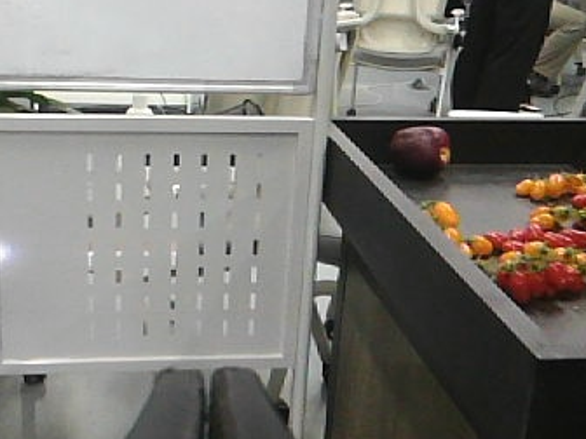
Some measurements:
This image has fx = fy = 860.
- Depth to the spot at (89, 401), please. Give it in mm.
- The depth is 1927 millimetres.
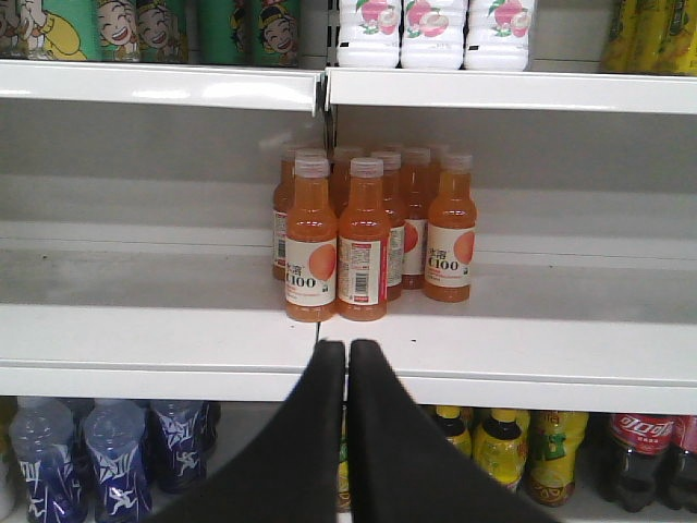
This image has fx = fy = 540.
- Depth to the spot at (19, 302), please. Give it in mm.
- The depth is 687 millimetres.
